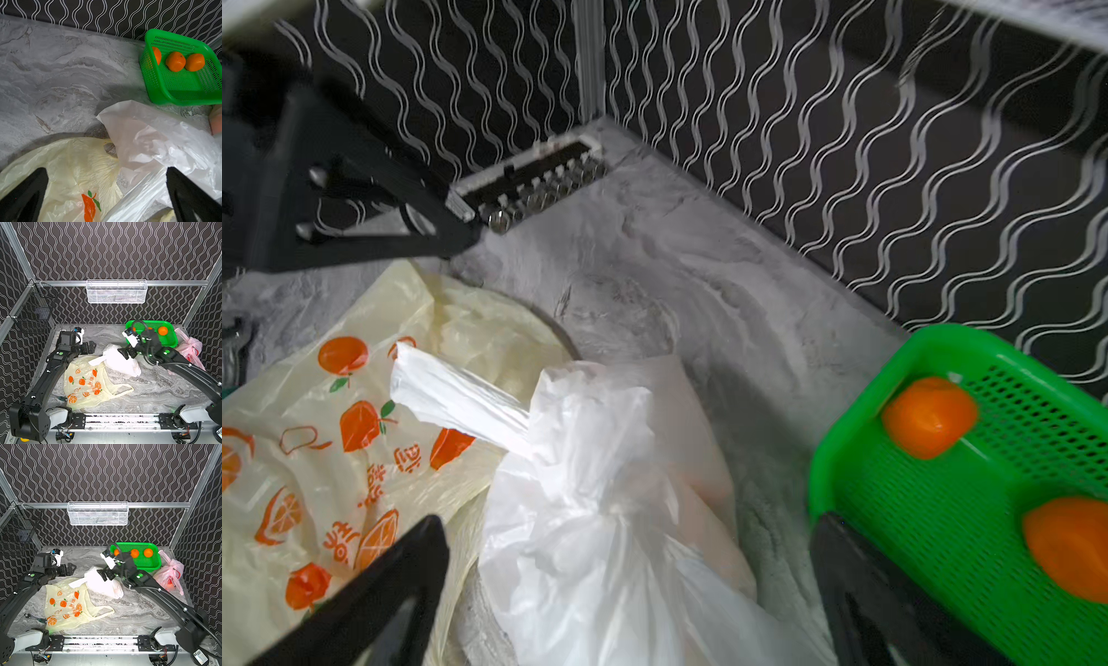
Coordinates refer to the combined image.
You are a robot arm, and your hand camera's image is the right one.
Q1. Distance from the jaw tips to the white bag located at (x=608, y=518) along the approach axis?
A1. 6.2 cm.

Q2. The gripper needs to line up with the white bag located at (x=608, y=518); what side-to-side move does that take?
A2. 1.4 cm to the left.

